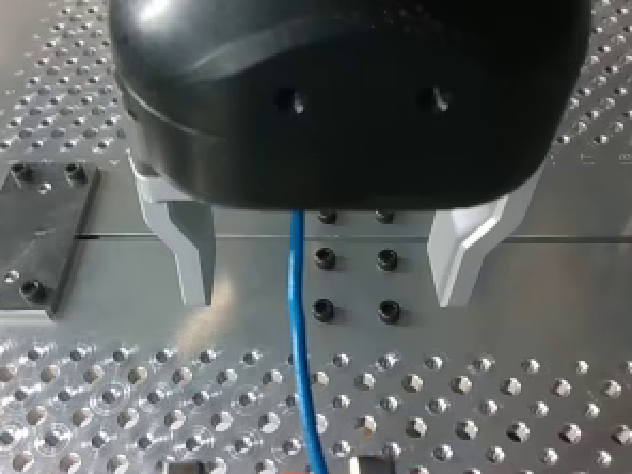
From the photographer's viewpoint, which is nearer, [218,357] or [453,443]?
[453,443]

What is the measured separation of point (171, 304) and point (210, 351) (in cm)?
3.3

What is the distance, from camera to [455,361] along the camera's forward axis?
0.931ft

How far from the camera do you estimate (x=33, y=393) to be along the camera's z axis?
279 mm

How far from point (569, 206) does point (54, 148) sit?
0.287 metres

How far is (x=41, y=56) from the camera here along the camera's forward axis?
0.435 metres

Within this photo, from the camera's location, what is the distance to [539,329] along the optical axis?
29.3 centimetres

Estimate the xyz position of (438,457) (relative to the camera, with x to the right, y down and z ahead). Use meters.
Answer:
(0.049, 0.089, 0.261)

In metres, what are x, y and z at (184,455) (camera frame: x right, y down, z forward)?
(-0.054, 0.089, 0.260)

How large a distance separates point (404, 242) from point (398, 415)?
9.2 cm

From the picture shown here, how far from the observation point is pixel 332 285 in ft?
1.021

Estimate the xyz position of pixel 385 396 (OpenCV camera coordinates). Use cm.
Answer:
(2.9, 6.7, 27.4)

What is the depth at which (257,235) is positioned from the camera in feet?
1.087

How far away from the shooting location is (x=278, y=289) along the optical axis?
12.21 inches

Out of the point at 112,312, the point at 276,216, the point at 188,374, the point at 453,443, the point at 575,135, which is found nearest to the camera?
the point at 453,443

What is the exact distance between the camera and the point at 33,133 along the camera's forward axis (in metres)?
0.389

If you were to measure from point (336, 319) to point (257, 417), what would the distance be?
0.194 ft

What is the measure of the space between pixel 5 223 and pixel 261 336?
0.155 m

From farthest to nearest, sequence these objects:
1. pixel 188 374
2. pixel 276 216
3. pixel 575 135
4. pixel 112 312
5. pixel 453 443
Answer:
1. pixel 575 135
2. pixel 276 216
3. pixel 112 312
4. pixel 188 374
5. pixel 453 443

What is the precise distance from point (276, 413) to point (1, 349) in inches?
5.27

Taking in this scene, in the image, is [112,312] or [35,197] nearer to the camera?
[112,312]

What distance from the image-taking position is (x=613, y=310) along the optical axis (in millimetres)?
299

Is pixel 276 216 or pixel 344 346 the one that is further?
pixel 276 216
